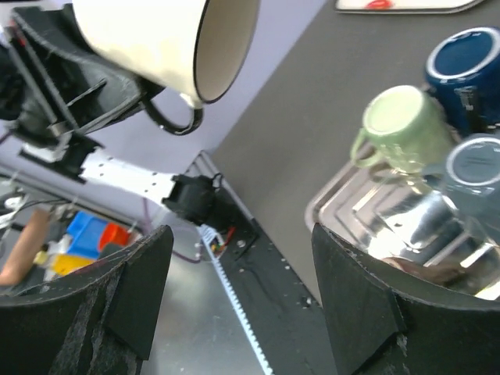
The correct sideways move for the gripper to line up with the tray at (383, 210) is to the right.
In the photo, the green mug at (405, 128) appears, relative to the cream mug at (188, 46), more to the right.
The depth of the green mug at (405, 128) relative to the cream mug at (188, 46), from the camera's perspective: farther.
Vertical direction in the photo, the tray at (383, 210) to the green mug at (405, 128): up.
